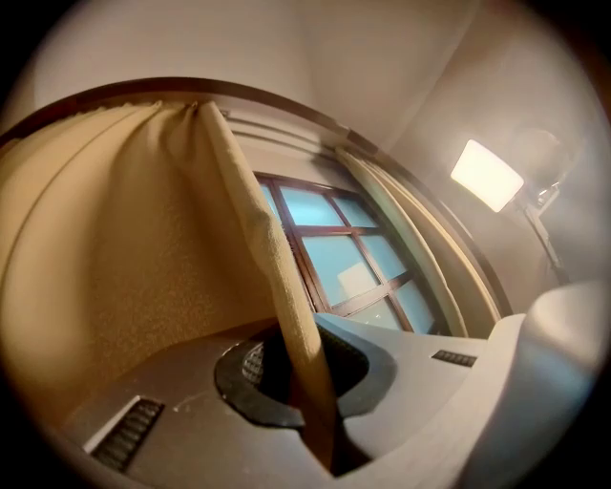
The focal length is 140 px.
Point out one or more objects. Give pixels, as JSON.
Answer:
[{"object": "lit wall lamp", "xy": [488, 175]}]

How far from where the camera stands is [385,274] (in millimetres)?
499

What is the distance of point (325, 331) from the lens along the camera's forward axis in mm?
82

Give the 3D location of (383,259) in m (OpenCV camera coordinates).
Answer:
(0.331, 0.075, 0.557)

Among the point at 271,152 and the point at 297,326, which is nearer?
the point at 297,326

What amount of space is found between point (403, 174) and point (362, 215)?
601 mm

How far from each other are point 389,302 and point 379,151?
86.4 centimetres

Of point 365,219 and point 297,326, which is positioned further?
point 365,219

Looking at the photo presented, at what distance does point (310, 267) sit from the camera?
37.4 cm

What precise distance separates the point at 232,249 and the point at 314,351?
113mm

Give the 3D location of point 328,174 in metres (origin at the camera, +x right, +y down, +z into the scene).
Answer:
(0.158, -0.430, 0.867)

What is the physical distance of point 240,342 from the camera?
7.1 cm

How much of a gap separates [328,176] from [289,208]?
50.2 centimetres

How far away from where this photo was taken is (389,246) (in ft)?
2.122

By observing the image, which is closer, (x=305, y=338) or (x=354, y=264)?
(x=305, y=338)

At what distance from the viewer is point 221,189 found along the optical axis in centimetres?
13.7

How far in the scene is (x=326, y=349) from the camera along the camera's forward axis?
80mm

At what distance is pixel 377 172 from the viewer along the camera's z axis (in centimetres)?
73.5
